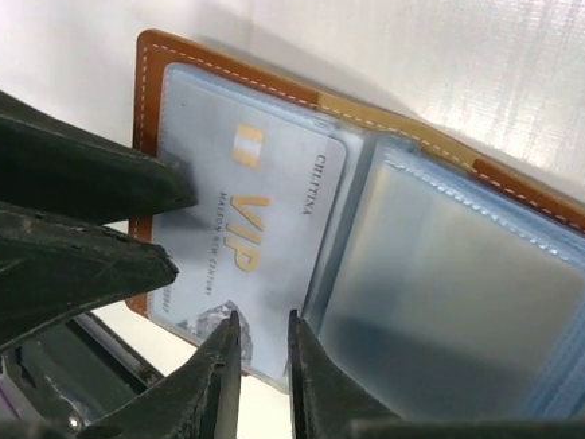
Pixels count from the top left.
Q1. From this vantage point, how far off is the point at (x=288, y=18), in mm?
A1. about 150 millimeters

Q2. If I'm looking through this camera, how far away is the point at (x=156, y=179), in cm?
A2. about 15.7 centimeters

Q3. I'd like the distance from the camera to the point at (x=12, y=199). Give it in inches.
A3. about 6.2 inches

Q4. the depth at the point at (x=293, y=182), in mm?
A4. about 143 millimeters

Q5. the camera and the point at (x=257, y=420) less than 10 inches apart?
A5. yes

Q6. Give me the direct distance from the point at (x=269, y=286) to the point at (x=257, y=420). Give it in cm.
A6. about 8.1 centimeters

